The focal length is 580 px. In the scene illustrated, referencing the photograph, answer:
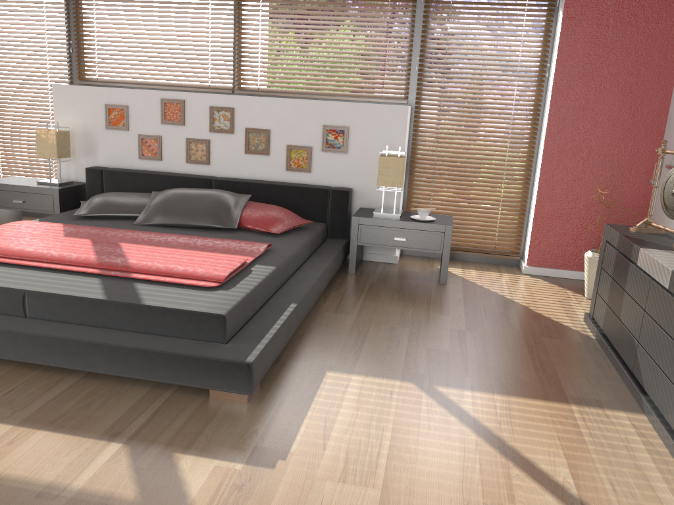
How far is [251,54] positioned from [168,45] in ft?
2.26

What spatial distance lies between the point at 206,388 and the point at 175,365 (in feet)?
0.50

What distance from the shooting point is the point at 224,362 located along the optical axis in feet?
7.44

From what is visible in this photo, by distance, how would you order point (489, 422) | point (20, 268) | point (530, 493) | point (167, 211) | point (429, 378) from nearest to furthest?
point (530, 493), point (489, 422), point (429, 378), point (20, 268), point (167, 211)

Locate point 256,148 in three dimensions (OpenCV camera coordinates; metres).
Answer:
(-0.63, -0.82, 4.56)

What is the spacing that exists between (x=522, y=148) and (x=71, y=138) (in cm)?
364

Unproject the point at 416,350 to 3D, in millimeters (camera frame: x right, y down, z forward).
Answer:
(399, 495, 2934)

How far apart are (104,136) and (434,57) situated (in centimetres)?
272

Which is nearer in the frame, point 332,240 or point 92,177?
point 332,240

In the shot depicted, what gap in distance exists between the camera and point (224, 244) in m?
3.39

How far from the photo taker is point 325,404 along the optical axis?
2.35m

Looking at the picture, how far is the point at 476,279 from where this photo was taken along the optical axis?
4273 millimetres

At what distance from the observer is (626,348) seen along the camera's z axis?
279 centimetres

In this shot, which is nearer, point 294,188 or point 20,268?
point 20,268

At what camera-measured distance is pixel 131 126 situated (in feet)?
15.5

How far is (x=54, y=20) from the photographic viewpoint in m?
4.92

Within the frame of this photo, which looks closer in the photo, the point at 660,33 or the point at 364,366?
the point at 364,366

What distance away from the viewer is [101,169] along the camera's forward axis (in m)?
4.65

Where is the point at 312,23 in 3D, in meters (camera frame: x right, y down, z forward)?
(-0.19, -1.78, 4.53)

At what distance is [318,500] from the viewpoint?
1.78 metres

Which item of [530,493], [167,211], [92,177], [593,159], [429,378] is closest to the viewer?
[530,493]

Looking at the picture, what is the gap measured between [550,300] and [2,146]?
482 centimetres

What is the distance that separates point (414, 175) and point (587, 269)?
1.49 meters
